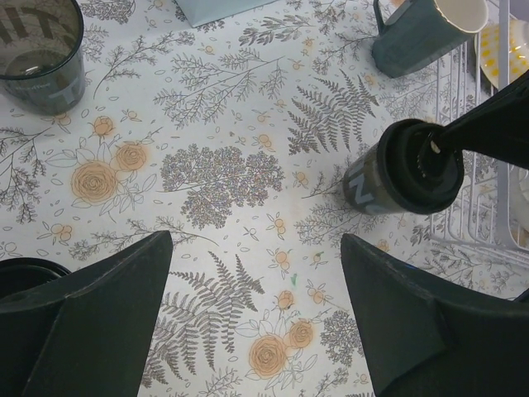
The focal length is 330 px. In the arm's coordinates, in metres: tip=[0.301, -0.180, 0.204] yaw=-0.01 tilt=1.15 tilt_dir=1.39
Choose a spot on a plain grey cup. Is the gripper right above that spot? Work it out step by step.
Plain grey cup: at (425, 29)
Going straight down, the gripper lands at: (192, 262)
Error right in the picture ≈ 0.226 m
Error up in the picture ≈ 0.253 m
Picture right, in the arm's axes = (cos(yaw), sin(yaw)) = (cos(-0.01), sin(-0.01)) = (1.000, -0.010)
Picture up, in the arm's axes = (-sin(yaw), cos(yaw)) = (0.010, 1.000)
Move = error right · picture right + error up · picture up = 0.226 · (1.000, -0.010) + 0.253 · (0.010, 1.000) = (0.229, 0.251) m
New position = tip + move = (0.301, -0.180) + (0.229, 0.251) = (0.530, 0.071) m
Length of the move = √(0.229² + 0.251²) = 0.340 m
Lined up (within 0.02 m)? 0.340 ≥ 0.02, so no
